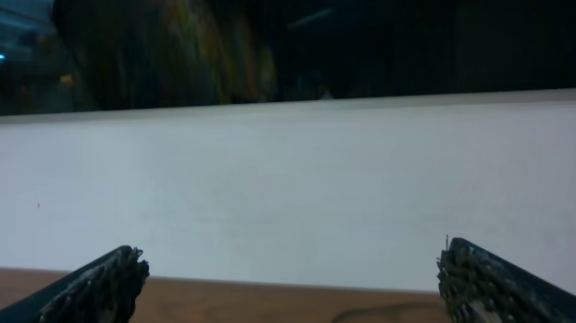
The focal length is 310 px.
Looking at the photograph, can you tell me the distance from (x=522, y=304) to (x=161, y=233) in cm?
69.5

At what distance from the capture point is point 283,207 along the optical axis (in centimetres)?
62.0

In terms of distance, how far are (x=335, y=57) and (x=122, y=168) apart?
0.500 m

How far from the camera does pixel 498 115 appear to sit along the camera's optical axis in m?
0.538

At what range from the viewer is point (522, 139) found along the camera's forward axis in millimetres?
539

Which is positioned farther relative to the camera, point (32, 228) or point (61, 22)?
point (32, 228)

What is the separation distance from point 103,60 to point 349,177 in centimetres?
57.7

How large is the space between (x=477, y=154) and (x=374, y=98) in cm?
20.9

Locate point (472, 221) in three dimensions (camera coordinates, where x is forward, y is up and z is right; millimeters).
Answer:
(575, -113, 348)

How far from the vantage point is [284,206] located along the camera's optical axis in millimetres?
619

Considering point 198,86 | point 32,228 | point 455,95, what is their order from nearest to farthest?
point 455,95
point 198,86
point 32,228

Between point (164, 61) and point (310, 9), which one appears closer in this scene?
point (310, 9)

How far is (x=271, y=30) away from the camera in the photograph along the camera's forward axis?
588 mm

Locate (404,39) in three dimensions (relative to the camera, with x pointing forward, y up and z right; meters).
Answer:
(0.559, 0.224, 0.215)

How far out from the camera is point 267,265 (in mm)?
646

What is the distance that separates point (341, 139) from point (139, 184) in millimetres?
437

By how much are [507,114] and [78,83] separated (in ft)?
2.840

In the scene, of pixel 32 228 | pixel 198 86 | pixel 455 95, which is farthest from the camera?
pixel 32 228

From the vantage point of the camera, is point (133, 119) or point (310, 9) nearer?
point (310, 9)

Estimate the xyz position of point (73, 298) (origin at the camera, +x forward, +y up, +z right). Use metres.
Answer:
(0.064, -0.029, -0.046)

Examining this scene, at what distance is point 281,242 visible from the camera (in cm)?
63.3

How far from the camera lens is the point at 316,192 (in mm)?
606

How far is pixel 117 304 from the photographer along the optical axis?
77 mm
